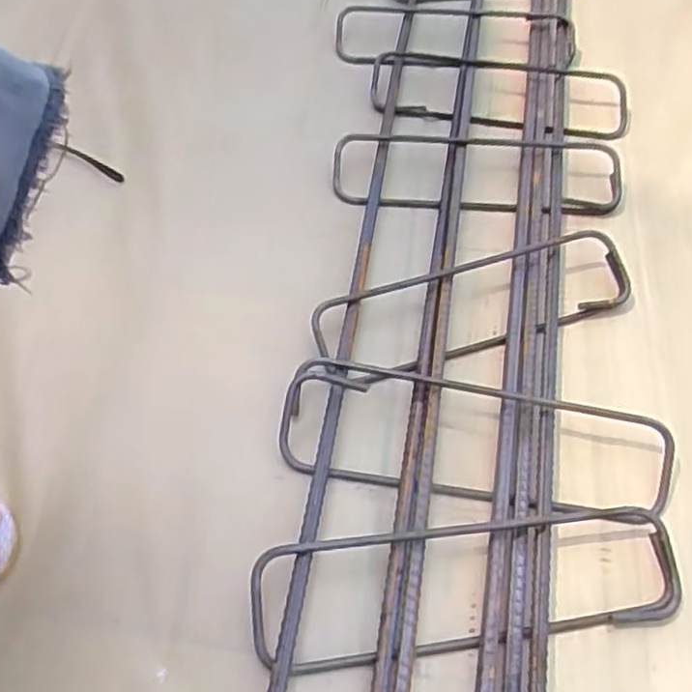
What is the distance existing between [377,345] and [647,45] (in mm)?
810

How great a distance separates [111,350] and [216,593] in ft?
0.792

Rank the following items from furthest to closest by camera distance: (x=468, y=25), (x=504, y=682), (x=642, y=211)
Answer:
(x=468, y=25), (x=642, y=211), (x=504, y=682)

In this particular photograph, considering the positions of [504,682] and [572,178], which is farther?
[572,178]

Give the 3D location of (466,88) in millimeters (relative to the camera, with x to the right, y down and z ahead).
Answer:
(149, -318, 893)

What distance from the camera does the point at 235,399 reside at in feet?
1.965

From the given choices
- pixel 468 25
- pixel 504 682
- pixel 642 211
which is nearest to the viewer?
pixel 504 682

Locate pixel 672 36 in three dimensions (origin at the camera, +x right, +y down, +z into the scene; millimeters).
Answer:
(503, -477, 1120)

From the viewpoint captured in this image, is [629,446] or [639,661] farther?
[629,446]

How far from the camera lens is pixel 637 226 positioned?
774 mm

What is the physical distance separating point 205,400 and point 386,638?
0.803 feet

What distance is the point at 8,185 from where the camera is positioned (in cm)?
26.3

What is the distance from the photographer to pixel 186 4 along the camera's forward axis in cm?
84.7

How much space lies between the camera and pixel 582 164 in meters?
0.826

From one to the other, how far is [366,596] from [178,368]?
0.250 metres

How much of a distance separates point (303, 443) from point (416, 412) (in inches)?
3.81

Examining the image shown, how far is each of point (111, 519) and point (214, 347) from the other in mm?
169

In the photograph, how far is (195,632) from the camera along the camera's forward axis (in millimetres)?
476

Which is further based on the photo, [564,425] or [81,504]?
[564,425]

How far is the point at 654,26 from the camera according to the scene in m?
1.109

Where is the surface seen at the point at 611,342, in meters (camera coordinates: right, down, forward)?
(0.255, -0.003, 0.690)

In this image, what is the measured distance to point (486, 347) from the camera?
0.655 metres

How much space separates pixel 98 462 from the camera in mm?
570
